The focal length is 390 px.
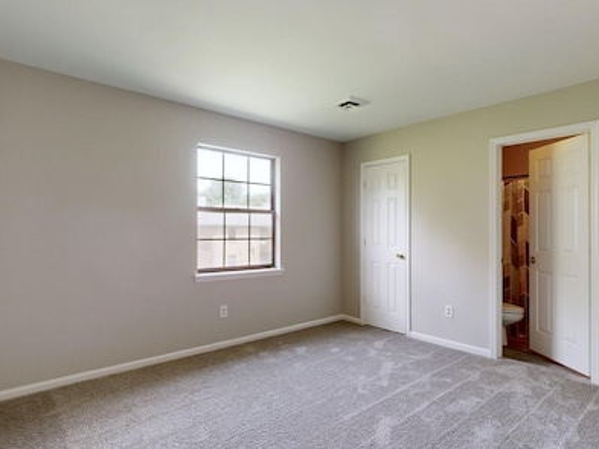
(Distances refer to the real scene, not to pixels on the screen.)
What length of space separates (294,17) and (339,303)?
3644mm

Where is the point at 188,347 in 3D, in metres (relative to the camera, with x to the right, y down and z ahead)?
(-1.02, 1.14, 3.66)

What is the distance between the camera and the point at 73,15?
2196 mm

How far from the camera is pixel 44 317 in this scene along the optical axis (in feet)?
9.59

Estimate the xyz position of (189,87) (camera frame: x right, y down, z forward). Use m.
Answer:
(-0.88, -1.11, 3.21)

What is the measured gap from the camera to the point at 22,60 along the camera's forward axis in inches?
109

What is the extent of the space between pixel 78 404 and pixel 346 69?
2952 millimetres

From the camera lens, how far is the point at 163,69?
9.39 ft

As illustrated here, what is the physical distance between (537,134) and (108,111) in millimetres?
3540

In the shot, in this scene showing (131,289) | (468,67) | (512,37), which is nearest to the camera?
(512,37)

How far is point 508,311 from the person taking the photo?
387 centimetres

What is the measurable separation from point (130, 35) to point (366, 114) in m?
2.23

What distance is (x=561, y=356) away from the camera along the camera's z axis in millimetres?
3287

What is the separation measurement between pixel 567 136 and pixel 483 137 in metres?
0.66

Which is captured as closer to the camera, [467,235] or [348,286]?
[467,235]

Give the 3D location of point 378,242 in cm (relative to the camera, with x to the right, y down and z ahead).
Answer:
(95, 22, 463)

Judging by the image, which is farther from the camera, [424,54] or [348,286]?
[348,286]

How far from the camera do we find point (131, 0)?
2.04 meters

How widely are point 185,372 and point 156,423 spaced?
823mm

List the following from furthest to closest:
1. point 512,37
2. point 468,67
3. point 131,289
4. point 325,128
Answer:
1. point 325,128
2. point 131,289
3. point 468,67
4. point 512,37

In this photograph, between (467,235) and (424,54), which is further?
(467,235)

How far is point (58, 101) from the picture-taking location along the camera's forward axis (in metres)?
2.99

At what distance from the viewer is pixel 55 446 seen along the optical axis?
2.17 meters
